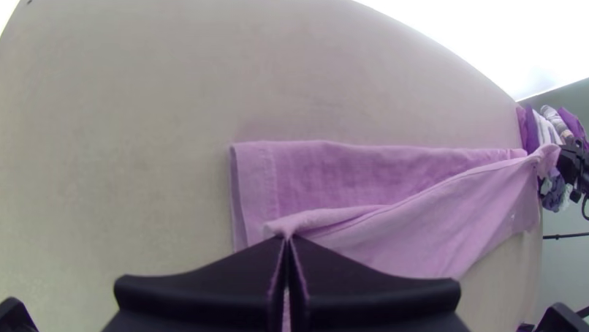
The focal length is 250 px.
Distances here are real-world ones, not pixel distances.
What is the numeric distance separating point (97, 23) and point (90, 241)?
0.162 metres

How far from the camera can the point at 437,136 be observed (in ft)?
0.824

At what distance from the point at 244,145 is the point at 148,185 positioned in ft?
0.210

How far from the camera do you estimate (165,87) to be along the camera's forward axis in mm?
145

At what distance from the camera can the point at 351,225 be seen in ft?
0.492

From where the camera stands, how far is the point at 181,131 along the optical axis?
145 millimetres

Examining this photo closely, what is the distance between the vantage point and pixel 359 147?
7.28 inches

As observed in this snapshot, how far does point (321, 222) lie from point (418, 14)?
14.44 inches

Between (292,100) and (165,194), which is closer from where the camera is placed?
(165,194)

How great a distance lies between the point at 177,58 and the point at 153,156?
0.072m

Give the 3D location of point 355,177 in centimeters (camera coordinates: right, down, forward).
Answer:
(4.5, 0.8, 18.1)

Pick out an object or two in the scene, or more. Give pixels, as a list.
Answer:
- shirt (421, 229)

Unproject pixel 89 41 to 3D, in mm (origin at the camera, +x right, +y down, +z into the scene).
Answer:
(-151, -95, 123)

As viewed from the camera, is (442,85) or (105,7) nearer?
(105,7)

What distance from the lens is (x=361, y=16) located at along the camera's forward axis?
237 mm

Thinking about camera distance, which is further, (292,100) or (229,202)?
(292,100)

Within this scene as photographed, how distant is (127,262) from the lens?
118mm

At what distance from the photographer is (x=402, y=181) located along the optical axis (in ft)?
0.661
